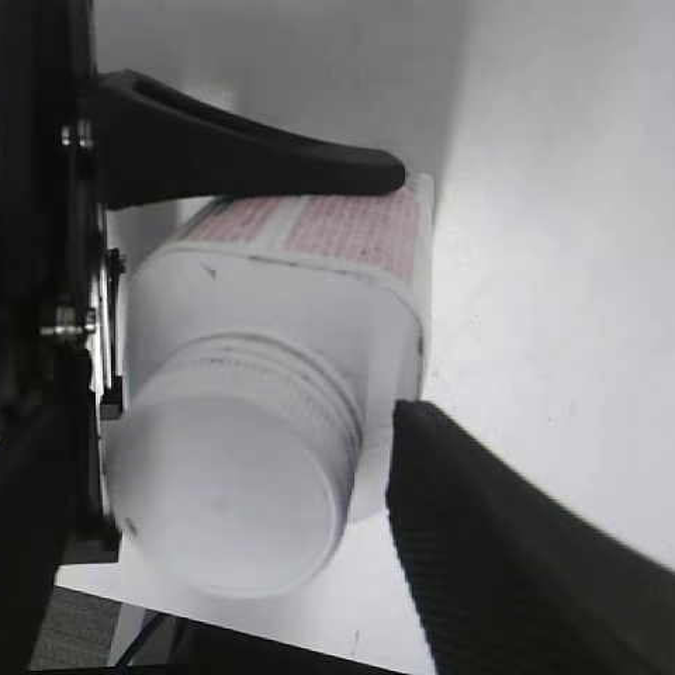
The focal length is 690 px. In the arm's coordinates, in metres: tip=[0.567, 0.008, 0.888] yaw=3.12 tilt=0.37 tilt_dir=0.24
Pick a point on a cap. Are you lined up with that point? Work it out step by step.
Cap: pixel (239, 487)
Where the gripper would land: (229, 456)
Gap right in the image ≈ 0.007 m
Gap up in the image ≈ 0.010 m, after correcting for the viewing angle (in raw pixels, the point is below the landing spot)
Image right, in the arm's axes = (cos(yaw), sin(yaw)) = (cos(3.12), sin(3.12)) = (-1.000, 0.022)
Image up, in the arm's axes = (-sin(yaw), cos(yaw)) = (-0.022, -1.000)
Move = gap right × image right + gap up × image up = 0.007 × (-1.000, 0.022) + 0.010 × (-0.022, -1.000) = (-0.007, -0.010) m
Goal = tip + move = (0.567, 0.008) + (-0.007, -0.010) = (0.560, -0.002) m
Distance to move = √((-0.007)² + (-0.010)²) = 0.012 m
Lined up (within 0.02 m)? 0.012 < 0.02, so yes
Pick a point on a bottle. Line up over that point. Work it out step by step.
Bottle: pixel (346, 267)
Where the gripper would land: (229, 456)
Gap right in the image ≈ 0.014 m
Gap up in the image ≈ 0.031 m
Image right, in the arm's axes = (cos(yaw), sin(yaw)) = (cos(3.12), sin(3.12)) = (-1.000, 0.022)
Image up, in the arm's axes = (-sin(yaw), cos(yaw)) = (-0.022, -1.000)
Move = gap right × image right + gap up × image up = 0.014 × (-1.000, 0.022) + 0.031 × (-0.022, -1.000) = (-0.015, -0.031) m
Goal = tip + move = (0.567, 0.008) + (-0.015, -0.031) = (0.552, -0.023) m
Distance to move = √((-0.015)² + (-0.031)²) = 0.034 m
Already lined up (within 0.02 m)? 0.034 ≥ 0.02, so no
